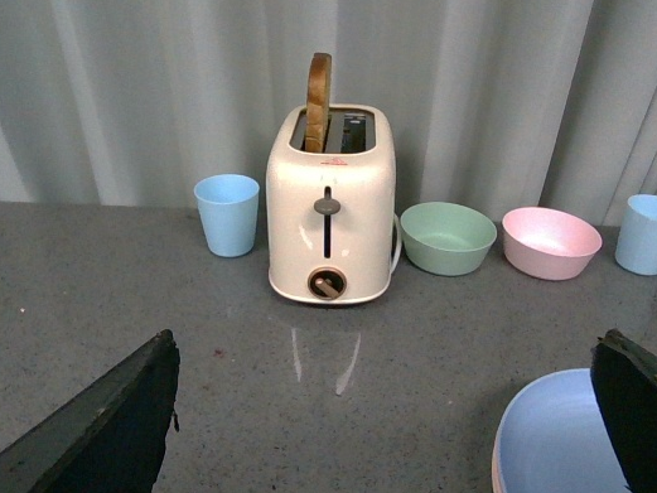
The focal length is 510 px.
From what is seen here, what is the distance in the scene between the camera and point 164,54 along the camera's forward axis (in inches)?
25.31

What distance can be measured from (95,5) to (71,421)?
660 mm

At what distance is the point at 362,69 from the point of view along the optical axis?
65.5 cm

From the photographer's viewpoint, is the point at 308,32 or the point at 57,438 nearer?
the point at 57,438

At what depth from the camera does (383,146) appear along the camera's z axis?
51.5 centimetres

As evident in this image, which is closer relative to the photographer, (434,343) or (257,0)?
(434,343)

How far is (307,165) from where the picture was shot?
0.474 metres

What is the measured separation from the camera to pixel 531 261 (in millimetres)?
603

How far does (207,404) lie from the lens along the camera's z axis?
0.440 m

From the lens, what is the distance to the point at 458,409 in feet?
1.437

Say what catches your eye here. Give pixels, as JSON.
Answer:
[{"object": "blue plate", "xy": [560, 469]}]

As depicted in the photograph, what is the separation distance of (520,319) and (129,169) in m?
0.562

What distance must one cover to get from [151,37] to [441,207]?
1.431 ft

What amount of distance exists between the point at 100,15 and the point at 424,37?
39.5 centimetres

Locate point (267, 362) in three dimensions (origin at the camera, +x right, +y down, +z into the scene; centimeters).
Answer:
(-5.8, 11.1, 48.3)

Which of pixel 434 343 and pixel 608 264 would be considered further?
pixel 608 264

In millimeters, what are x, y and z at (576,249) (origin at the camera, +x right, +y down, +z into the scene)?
(318, 3, 635)

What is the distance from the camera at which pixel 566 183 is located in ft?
2.318
